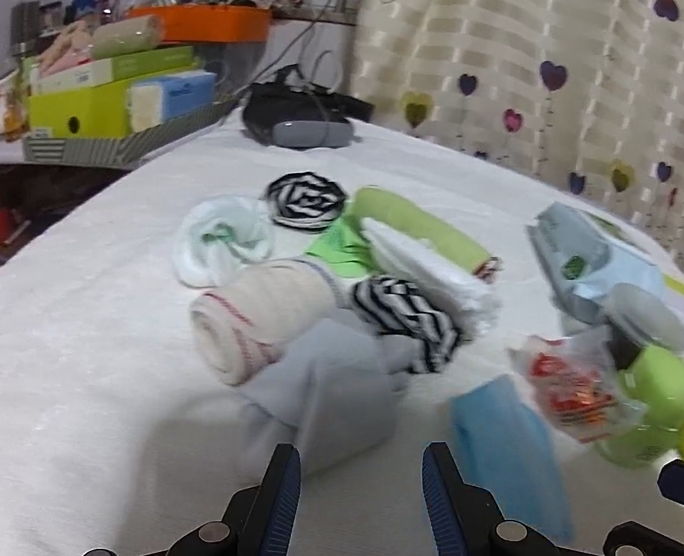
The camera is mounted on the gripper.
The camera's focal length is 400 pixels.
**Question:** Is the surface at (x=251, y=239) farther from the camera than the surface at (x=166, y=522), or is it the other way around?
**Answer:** The surface at (x=251, y=239)

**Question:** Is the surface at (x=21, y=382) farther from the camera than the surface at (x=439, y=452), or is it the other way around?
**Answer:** The surface at (x=21, y=382)

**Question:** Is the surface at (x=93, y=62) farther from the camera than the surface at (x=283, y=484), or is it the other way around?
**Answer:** The surface at (x=93, y=62)

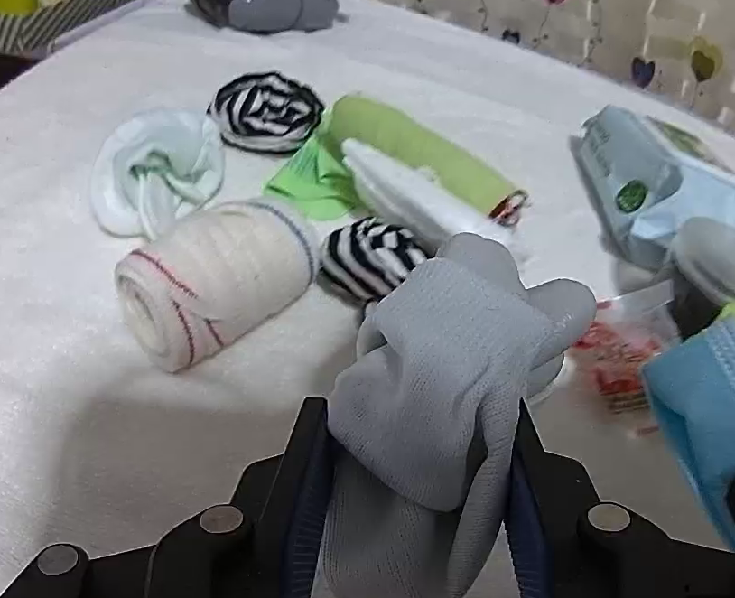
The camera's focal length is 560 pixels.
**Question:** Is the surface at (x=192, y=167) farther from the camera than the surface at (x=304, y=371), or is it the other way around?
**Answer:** The surface at (x=192, y=167)

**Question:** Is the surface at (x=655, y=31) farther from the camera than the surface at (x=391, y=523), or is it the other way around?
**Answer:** The surface at (x=655, y=31)

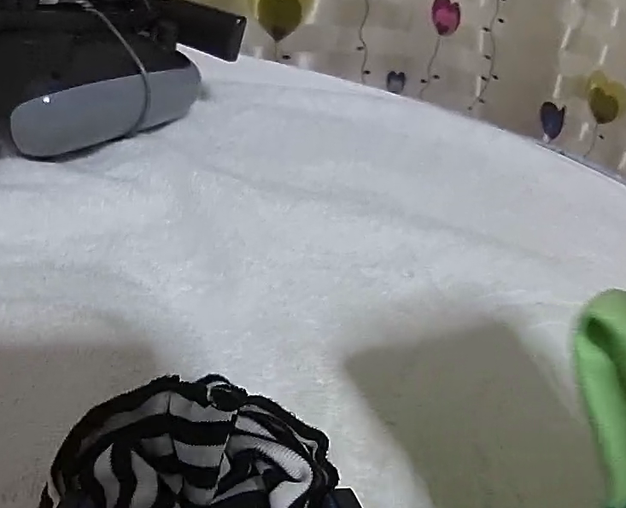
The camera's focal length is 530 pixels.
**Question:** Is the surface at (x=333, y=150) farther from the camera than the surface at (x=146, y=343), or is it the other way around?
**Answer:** The surface at (x=333, y=150)

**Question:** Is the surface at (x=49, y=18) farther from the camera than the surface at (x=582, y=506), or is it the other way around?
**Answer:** The surface at (x=49, y=18)

